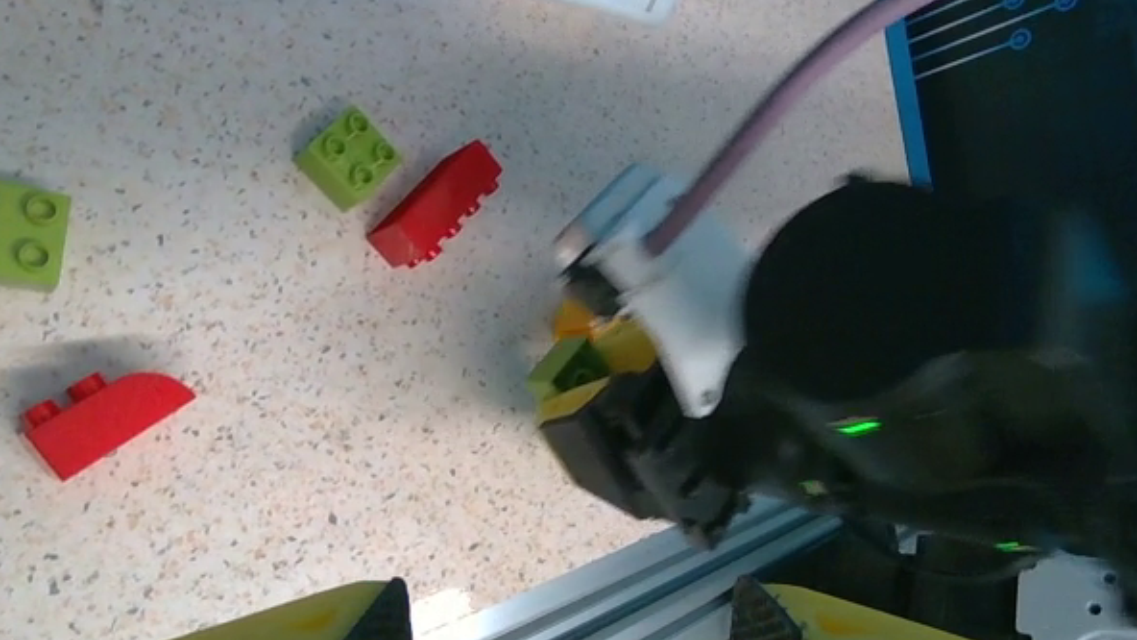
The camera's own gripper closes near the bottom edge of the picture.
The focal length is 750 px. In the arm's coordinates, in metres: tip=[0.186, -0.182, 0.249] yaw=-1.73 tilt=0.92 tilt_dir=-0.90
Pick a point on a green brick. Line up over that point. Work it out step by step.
Green brick: pixel (6, 225)
Spot straight below the gripper: (145, 516)
Error right in the image ~ -0.052 m
Error up in the image ~ 0.096 m
Image right, in the arm's axes = (cos(yaw), sin(yaw)) = (cos(-1.73), sin(-1.73)) = (-0.159, -0.987)
Image up, in the arm's axes = (-sin(yaw), cos(yaw)) = (0.987, -0.159)
Move = error right * image right + error up * image up = -0.052 * (-0.159, -0.987) + 0.096 * (0.987, -0.159) = (0.103, 0.036) m
New position = tip + move = (0.186, -0.182) + (0.103, 0.036) = (0.289, -0.146) m
Distance to move = sqrt(0.103**2 + 0.036**2) = 0.109 m
Already lined up (within 0.02 m)? 0.109 >= 0.02, so no
